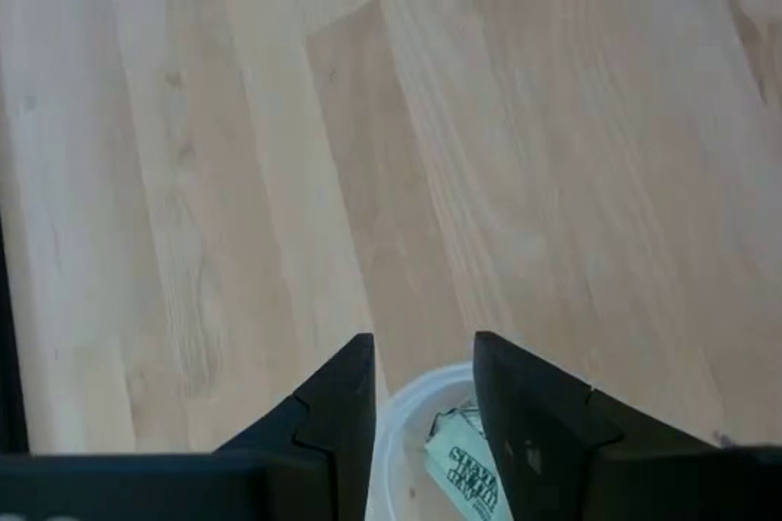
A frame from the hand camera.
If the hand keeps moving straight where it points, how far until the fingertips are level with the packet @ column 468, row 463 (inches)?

Approx. 2.7 inches

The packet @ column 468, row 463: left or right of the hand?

Right

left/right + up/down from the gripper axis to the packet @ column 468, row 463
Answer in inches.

Right by 1.2 inches, then down by 3.8 inches

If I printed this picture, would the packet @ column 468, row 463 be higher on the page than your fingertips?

No

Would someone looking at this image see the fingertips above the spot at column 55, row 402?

Yes

